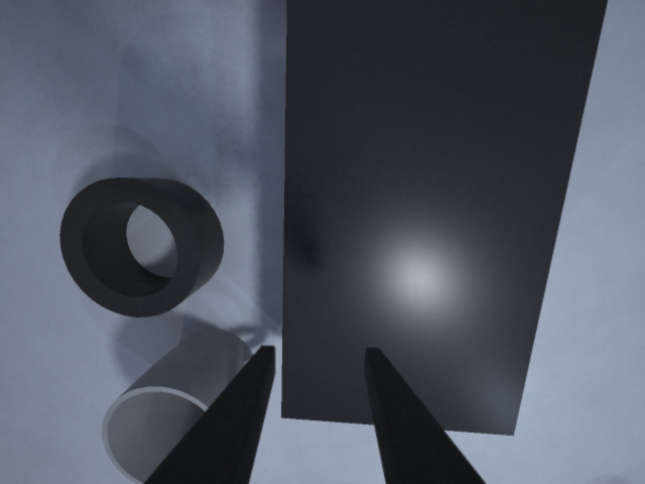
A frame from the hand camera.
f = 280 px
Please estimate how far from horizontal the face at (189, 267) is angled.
0 degrees
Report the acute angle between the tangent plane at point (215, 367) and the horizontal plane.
87 degrees
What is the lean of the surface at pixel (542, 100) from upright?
90 degrees
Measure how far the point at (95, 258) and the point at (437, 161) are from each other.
267 mm
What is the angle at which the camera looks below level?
78 degrees
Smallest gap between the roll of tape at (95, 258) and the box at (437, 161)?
72 mm
